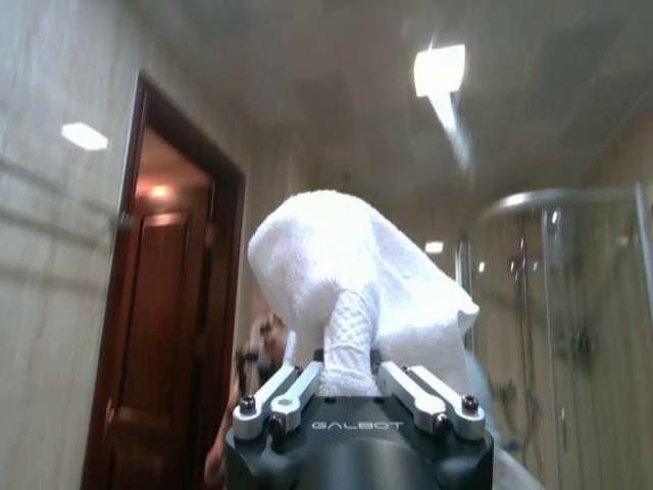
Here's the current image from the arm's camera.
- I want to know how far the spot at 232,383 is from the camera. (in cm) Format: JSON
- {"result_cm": 186.1}
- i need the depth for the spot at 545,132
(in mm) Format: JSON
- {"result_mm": 1995}
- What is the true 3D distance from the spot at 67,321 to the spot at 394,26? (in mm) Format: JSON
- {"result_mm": 1504}
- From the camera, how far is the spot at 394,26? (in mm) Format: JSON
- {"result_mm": 1449}
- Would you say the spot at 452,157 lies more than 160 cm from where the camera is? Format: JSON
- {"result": true}
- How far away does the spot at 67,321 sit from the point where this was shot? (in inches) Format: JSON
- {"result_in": 42.6}
